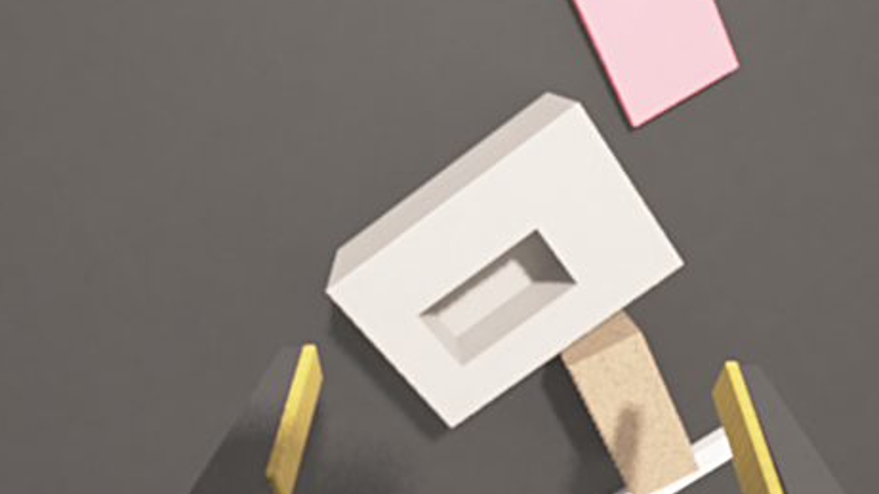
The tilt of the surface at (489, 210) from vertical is 90 deg.
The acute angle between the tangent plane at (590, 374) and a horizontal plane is 1 deg.
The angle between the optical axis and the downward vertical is 18 deg.
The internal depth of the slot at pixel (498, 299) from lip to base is 0.7 inches.
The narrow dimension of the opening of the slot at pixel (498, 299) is 0.7 inches.
